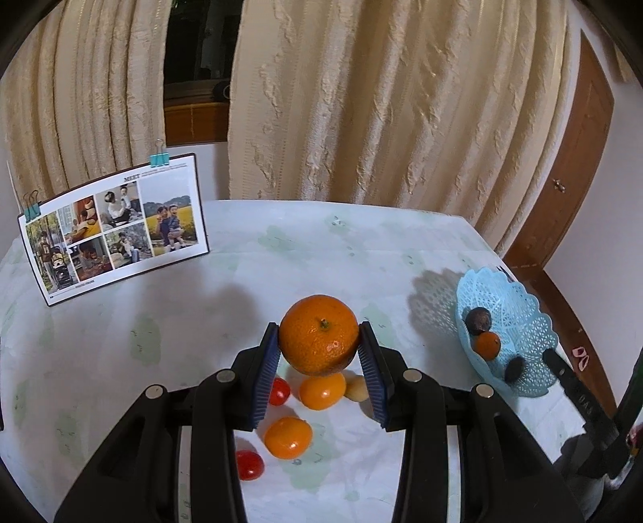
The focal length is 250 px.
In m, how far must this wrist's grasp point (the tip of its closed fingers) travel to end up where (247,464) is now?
0.132

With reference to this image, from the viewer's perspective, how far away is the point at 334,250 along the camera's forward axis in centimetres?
38.0

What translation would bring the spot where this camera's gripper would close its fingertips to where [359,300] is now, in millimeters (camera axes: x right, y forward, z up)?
(52, 184, -10)

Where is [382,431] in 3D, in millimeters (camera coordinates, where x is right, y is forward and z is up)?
(61, 194, -159)

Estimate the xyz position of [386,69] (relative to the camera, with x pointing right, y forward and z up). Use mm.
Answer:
(146, 398, 426)

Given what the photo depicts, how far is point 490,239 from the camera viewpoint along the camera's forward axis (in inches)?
34.17

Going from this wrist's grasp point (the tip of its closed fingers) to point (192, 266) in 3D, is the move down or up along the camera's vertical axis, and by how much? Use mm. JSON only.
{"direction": "up", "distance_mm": 34}

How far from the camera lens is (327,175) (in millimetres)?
694

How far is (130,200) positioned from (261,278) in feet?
0.675

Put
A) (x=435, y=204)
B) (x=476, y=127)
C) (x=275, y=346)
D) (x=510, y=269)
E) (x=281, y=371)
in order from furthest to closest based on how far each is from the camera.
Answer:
1. (x=510, y=269)
2. (x=435, y=204)
3. (x=476, y=127)
4. (x=281, y=371)
5. (x=275, y=346)

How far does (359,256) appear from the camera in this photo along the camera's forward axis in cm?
37.9

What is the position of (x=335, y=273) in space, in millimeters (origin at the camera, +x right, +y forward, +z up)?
(23, 343, -11)

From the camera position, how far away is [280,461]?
0.163 meters

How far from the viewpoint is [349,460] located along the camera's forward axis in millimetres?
170

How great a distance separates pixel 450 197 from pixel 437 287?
0.547 m

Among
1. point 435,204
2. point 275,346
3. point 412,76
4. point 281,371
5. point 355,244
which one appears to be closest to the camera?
point 275,346

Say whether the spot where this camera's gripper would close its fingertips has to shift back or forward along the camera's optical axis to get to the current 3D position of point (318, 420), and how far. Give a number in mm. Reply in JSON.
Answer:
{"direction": "forward", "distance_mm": 67}

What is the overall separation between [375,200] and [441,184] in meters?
0.259

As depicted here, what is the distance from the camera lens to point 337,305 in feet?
0.383

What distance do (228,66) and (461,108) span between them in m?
0.726

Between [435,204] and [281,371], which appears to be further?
[435,204]

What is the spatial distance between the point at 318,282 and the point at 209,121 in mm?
522

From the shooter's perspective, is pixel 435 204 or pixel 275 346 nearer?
pixel 275 346

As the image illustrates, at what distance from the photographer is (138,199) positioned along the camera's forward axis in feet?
0.800

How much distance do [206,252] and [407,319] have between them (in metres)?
0.291

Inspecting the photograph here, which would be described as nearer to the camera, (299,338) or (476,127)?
(299,338)

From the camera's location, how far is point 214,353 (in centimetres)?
22.9
